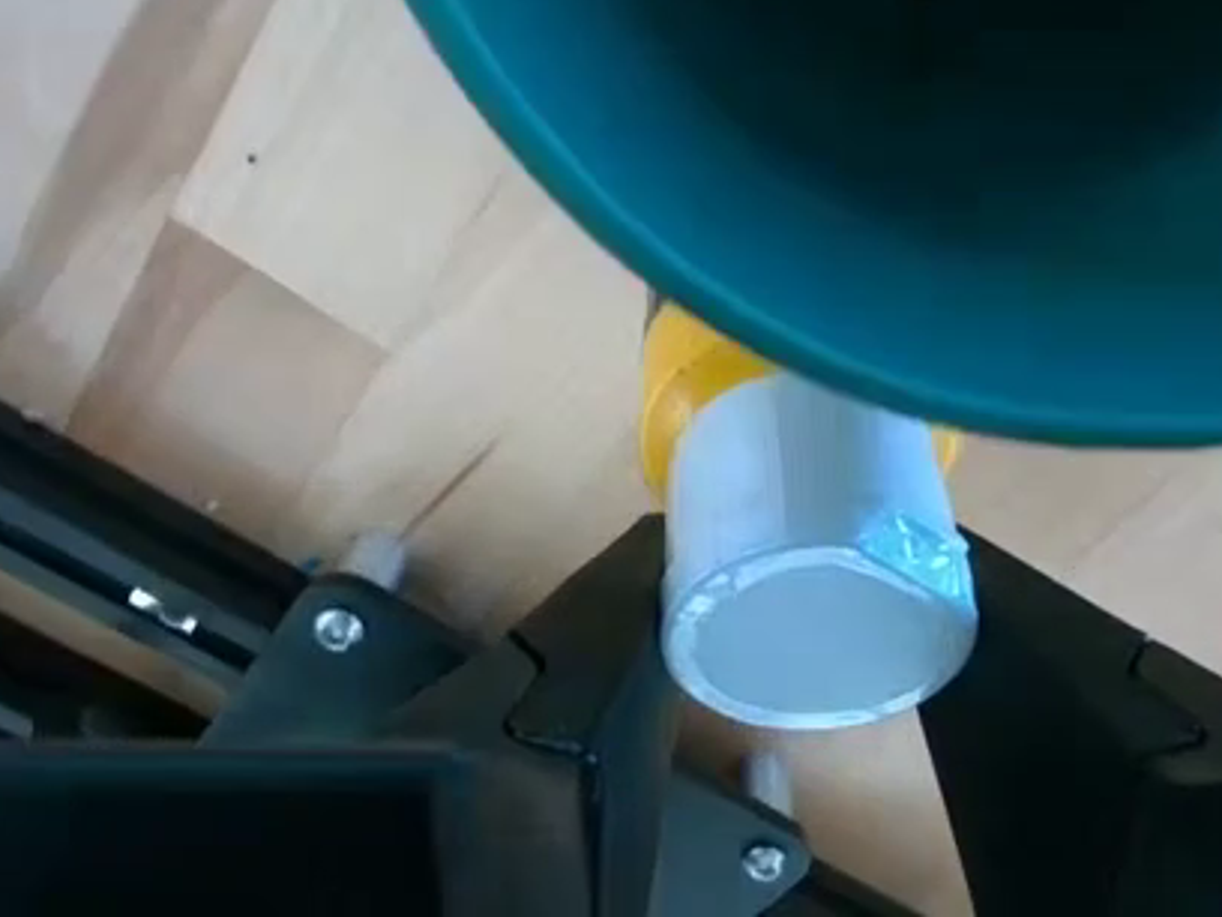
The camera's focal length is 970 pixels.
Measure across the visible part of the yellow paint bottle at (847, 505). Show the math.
Real size ≈ 2.5 cm
Endpoints: (664, 525), (947, 495)
Apparent size = sqrt((947 - 664)^2 + (525 - 495)^2) = 285 px
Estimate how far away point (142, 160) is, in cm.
17.5
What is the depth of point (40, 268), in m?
0.185
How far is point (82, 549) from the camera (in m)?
0.190
